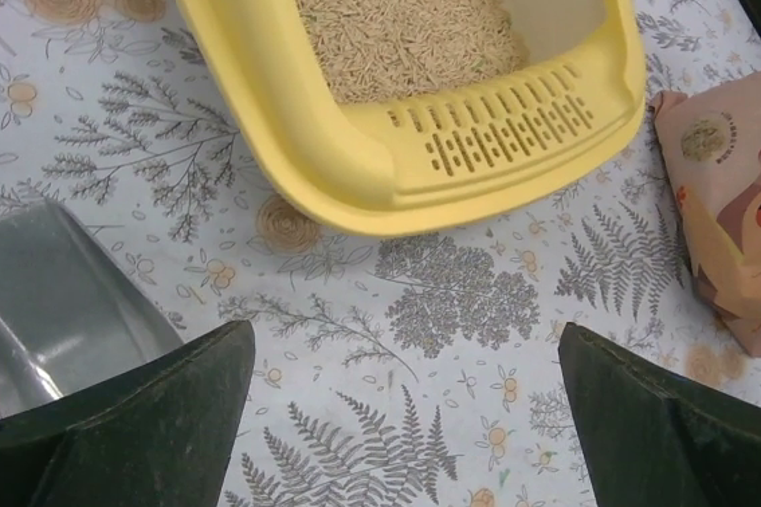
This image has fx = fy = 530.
1. To slide the crinkled bag at <758, 148> away from the centre of the photo, which side of it should you push on, left or right?
Left.
2. If the gripper is at the image centre, which way, left or right, must it move in the image to get away from the crinkled bag at <758, 148>?
Left.
